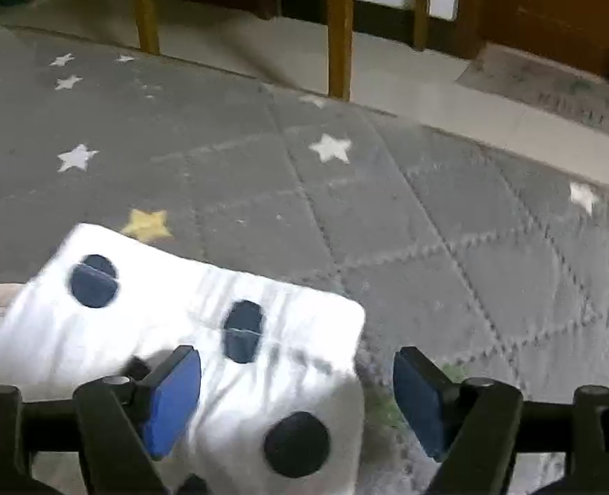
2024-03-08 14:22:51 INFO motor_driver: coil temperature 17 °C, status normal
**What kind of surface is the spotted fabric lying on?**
A quilted grey cover with stars

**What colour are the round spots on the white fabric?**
Black or very dark

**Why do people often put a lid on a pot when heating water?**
A lid keeps the heat in, so the water boils sooner.

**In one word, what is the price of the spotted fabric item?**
Unknown

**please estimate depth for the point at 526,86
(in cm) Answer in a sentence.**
That's 175.8 cm.

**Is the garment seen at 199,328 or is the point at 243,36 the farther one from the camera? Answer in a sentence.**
The point at 243,36 is more distant.

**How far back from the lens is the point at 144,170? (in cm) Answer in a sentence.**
The point at 144,170 sits about 26.6 cm away.

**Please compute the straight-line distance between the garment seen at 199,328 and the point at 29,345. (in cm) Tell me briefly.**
About 6.1 cm.

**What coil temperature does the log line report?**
17 °C

